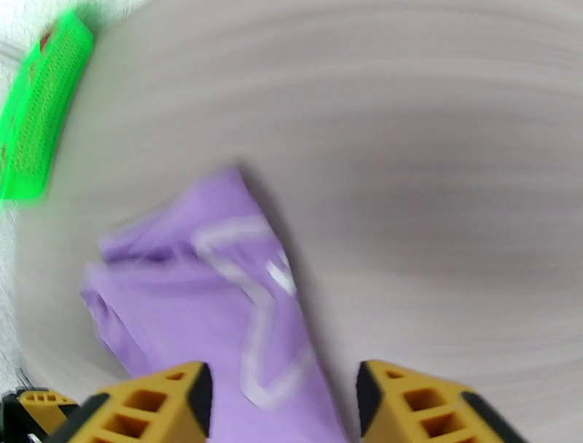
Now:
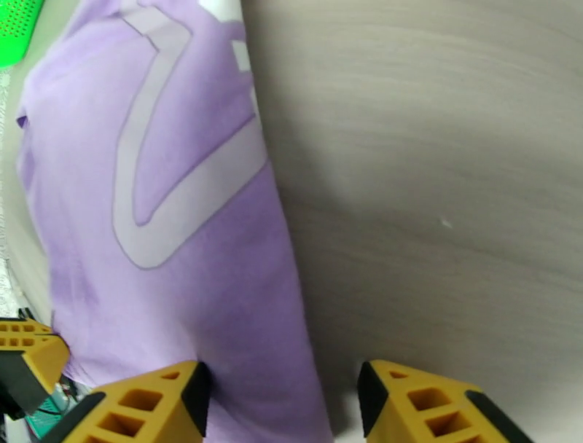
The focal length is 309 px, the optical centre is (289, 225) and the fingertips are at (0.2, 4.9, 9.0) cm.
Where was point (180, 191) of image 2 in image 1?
[284, 374]
